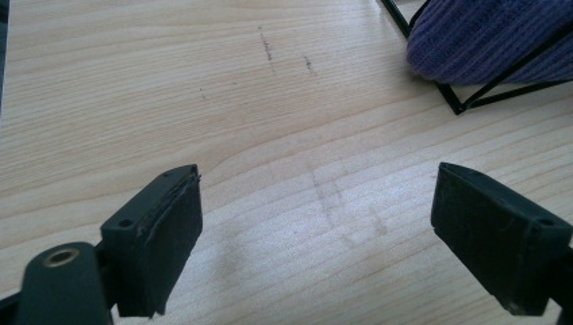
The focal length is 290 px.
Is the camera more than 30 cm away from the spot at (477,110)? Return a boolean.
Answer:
false
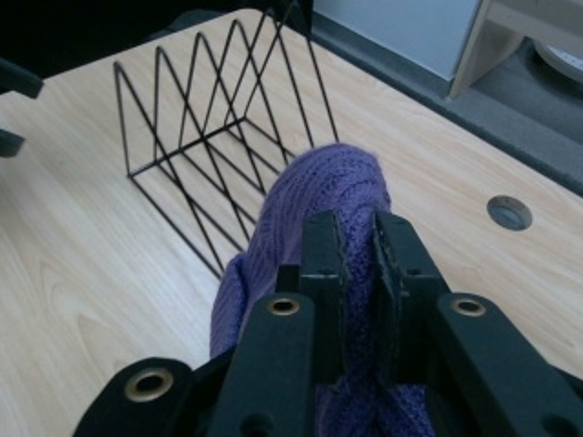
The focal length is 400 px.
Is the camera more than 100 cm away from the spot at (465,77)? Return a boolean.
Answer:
true
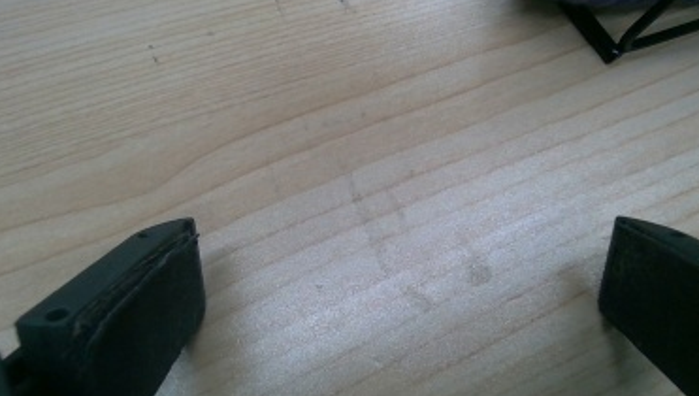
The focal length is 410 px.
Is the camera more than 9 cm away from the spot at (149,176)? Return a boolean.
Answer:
true
